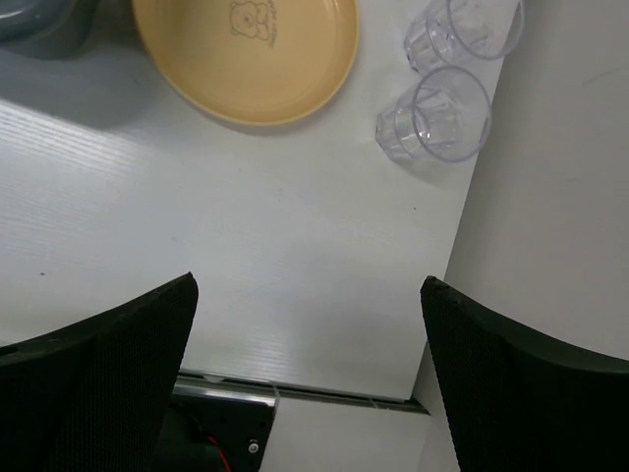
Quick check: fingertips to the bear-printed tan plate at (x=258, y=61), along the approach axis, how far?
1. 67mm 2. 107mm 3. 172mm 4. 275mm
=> 4
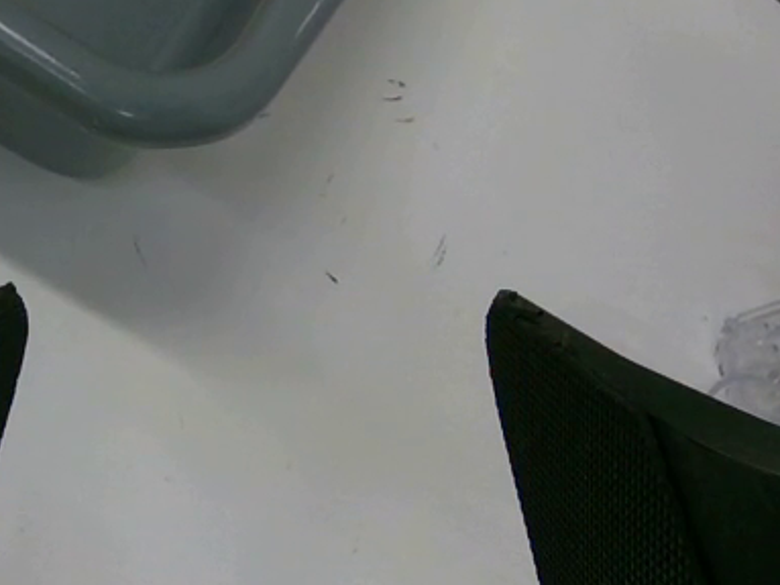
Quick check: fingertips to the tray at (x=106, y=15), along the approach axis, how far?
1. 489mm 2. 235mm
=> 2
